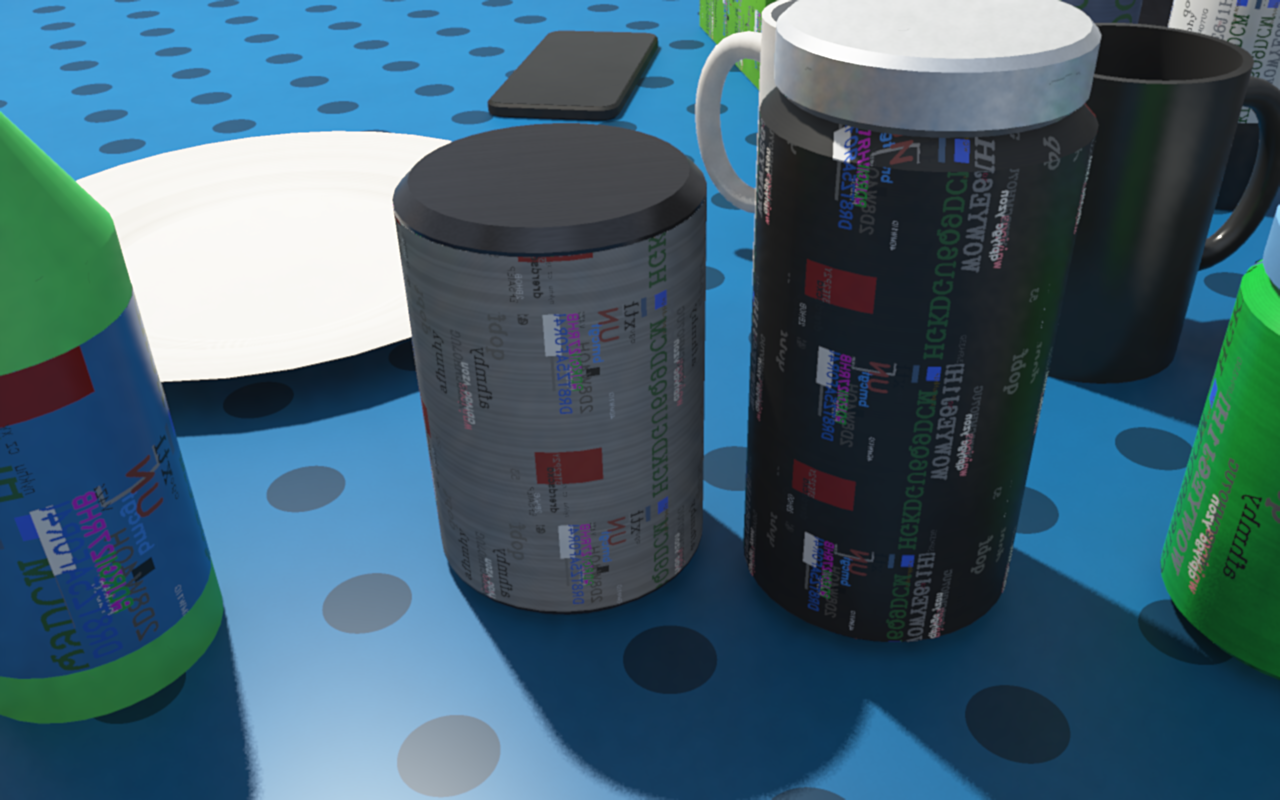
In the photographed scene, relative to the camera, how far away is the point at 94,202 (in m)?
0.25

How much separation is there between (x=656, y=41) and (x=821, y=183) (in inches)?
21.43

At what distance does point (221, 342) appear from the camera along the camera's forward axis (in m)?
0.41

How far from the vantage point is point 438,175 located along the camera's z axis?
0.27 metres

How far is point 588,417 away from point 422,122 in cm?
41.7

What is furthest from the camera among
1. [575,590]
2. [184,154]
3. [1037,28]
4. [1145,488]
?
[184,154]

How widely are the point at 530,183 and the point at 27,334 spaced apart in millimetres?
109

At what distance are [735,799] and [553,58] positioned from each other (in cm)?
54.8

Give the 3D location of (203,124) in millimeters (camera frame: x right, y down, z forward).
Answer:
(-244, -154, 637)

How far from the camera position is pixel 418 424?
1.236 ft

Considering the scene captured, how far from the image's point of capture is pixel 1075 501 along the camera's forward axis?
33.5cm

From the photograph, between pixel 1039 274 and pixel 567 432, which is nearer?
pixel 1039 274

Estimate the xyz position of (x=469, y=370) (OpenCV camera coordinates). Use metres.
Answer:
(-0.039, -0.007, 0.260)

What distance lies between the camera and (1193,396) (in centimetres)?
38.2

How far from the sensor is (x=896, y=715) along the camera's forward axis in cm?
26.8

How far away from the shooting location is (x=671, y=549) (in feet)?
0.98

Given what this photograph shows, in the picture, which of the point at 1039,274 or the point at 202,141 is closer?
the point at 1039,274
